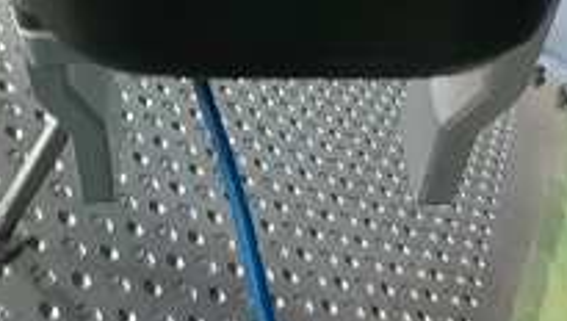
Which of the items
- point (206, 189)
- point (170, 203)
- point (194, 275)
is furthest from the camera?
point (206, 189)

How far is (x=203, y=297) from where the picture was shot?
1.008ft

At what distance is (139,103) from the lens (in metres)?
0.38

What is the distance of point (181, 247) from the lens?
322mm

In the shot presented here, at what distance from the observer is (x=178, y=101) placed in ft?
1.32

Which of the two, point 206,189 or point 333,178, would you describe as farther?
point 333,178

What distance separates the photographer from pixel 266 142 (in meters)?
0.42

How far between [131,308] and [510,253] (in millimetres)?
270

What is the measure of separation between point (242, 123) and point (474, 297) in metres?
0.14

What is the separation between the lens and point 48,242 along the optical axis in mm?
283

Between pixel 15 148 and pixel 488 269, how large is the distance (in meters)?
0.26

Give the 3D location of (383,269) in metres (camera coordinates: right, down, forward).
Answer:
(0.045, 0.050, 0.395)

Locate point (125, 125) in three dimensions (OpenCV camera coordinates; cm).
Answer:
(-6.8, -1.5, 36.0)

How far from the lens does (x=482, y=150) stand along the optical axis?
582 millimetres

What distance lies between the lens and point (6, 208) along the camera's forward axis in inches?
10.21

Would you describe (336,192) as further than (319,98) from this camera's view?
No

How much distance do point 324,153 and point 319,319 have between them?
128 mm

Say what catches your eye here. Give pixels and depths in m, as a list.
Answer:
- metal post (26, 192): 0.256 m
